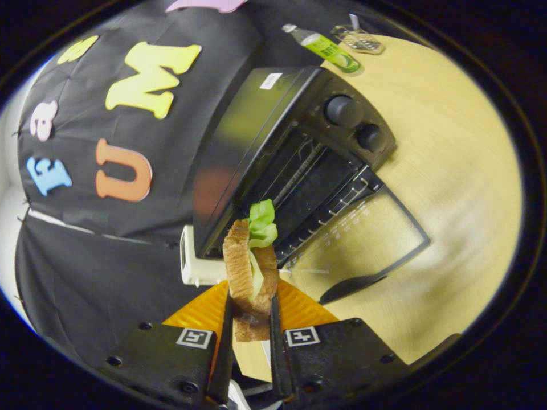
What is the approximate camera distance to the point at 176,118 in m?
0.503

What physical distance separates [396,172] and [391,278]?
18.3 centimetres

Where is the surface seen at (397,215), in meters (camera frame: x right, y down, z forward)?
(0.189, 0.017, 0.229)

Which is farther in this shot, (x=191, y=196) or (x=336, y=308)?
(x=191, y=196)

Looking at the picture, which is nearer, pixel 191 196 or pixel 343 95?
pixel 343 95

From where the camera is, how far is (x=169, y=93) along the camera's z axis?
0.432 metres

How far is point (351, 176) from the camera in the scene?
0.784ft

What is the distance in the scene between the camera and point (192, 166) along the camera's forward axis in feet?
2.116

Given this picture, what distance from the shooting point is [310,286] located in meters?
0.318

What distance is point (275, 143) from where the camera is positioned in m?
0.171

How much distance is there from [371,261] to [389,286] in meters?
0.059

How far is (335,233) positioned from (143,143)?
70.2 centimetres

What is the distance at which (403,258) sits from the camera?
0.201 metres

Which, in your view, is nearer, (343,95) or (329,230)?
(343,95)

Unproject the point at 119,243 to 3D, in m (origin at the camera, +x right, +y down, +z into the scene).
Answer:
(-0.869, 0.254, 0.746)

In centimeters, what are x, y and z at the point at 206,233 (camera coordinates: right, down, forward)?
(-9.4, 4.7, 24.5)

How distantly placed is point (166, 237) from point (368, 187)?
37.77 inches

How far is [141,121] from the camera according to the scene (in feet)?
1.507

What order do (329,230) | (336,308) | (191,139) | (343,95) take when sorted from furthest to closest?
1. (191,139)
2. (329,230)
3. (336,308)
4. (343,95)

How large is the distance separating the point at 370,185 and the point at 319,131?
4.89 inches

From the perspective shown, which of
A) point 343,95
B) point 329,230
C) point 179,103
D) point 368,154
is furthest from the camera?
point 179,103

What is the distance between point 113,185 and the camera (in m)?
0.571

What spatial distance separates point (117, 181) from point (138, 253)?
51.6cm
